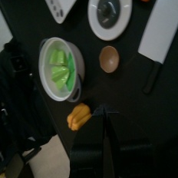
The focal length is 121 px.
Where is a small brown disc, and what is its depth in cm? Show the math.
Location: (110, 59)
Edges: (99, 59), (119, 59)
Size in the image = 119 - 99 = 20 px
True size ~ 4.6 cm
Depth = focal length * true size / size in the image = 121 * 4.6 / 20 = 27.8 cm
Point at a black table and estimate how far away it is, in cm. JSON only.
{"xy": [152, 113], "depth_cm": 27.0}
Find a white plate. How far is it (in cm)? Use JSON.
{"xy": [110, 16], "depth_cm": 26.7}
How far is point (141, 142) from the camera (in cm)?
7.4
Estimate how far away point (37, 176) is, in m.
1.380
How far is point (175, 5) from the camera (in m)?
0.225
